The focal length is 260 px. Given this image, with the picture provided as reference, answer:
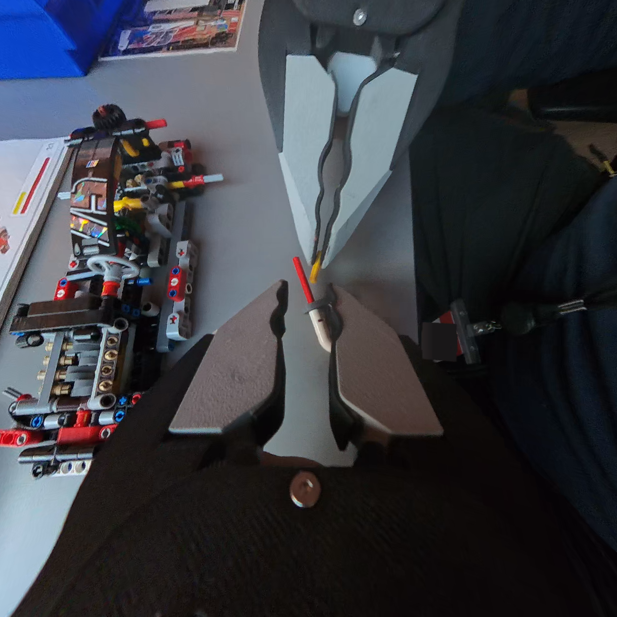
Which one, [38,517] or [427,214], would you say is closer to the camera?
[38,517]

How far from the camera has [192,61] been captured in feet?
0.903

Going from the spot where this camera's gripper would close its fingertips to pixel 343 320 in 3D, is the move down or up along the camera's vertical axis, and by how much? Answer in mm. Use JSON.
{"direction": "down", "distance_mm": 20}

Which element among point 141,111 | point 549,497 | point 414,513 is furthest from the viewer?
point 141,111

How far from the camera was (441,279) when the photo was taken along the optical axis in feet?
1.041

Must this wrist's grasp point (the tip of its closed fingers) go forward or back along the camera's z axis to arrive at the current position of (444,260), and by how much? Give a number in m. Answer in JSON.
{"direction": "forward", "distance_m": 0.160}

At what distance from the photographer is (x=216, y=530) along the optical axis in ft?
0.146

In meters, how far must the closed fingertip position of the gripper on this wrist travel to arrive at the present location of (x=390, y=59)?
0.114

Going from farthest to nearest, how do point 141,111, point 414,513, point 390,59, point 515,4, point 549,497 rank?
point 141,111
point 549,497
point 515,4
point 390,59
point 414,513

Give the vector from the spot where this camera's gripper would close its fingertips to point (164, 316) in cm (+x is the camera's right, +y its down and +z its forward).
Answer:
(-9.6, 2.0, 2.0)

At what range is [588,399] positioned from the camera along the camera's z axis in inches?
6.43

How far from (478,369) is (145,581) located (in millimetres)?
304

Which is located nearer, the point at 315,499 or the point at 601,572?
the point at 315,499

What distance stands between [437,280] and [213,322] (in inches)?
10.61

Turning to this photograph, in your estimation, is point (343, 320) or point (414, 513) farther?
point (343, 320)

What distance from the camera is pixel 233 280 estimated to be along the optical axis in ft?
0.625

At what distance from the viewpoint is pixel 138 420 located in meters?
0.066

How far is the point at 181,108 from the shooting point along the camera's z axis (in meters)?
0.254

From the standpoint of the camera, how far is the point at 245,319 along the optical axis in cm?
10.1

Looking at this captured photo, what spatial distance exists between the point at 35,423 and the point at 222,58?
1.173 ft

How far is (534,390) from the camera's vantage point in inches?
7.93

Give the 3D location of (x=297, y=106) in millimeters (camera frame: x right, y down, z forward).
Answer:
(-6, -101, 129)

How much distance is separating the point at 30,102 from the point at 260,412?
0.430m

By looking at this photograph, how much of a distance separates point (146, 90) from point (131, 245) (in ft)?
0.681

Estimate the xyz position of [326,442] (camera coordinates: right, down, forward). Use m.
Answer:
(0.010, 0.078, 0.152)

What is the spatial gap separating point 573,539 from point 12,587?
0.362 m

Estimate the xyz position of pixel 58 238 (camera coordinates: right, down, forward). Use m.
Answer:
(-0.210, -0.059, 0.218)
